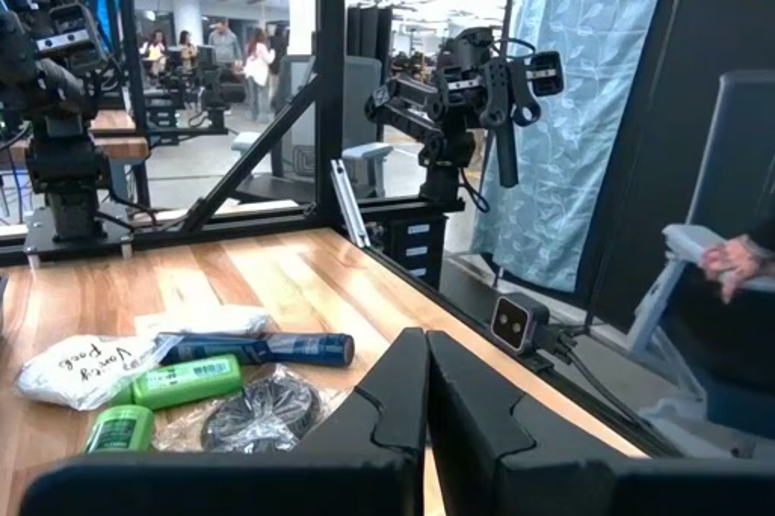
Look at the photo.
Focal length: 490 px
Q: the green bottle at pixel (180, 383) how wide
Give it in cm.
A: 3.2cm
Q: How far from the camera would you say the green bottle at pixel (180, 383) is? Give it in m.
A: 0.381m
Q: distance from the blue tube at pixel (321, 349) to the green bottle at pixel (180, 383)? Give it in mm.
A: 121mm
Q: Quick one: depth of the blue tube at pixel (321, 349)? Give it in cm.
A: 44.2cm
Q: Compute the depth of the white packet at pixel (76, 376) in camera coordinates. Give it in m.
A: 0.379m
